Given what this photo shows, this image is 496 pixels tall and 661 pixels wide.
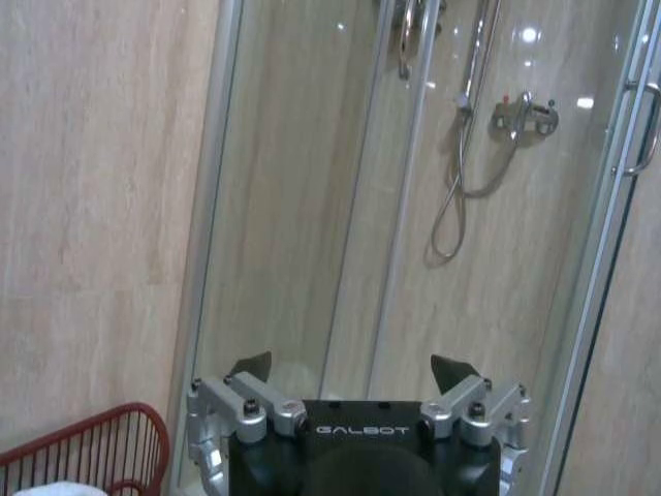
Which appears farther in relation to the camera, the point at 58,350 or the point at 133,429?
the point at 133,429

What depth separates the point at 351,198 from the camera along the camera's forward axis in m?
0.604

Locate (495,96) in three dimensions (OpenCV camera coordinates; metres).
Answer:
(0.517, -0.372, 1.075)

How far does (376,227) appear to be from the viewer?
0.589 meters

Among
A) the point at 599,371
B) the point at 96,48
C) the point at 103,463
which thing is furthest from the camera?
the point at 599,371

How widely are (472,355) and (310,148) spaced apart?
85.0 centimetres

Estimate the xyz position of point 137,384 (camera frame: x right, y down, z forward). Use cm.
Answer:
(-41.6, 21.2, 71.6)

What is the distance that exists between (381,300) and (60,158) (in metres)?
0.550

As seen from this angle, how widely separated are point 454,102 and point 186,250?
0.901m

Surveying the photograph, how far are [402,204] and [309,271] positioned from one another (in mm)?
198

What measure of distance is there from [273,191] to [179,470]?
0.554 meters

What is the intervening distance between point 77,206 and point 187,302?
268mm

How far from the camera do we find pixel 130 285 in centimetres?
66.3

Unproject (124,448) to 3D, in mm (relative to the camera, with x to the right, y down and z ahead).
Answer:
(-446, 316, 719)

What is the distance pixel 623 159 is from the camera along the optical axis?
2.290 ft

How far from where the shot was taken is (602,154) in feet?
2.993

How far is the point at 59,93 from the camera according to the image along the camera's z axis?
0.518 m

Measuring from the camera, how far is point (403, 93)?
22.18 inches

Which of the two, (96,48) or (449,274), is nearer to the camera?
(96,48)

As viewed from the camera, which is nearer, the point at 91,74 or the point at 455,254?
the point at 91,74

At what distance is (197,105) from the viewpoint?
70.2 centimetres

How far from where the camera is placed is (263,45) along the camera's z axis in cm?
70.8

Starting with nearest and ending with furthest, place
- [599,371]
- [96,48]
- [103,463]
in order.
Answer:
[96,48] < [103,463] < [599,371]
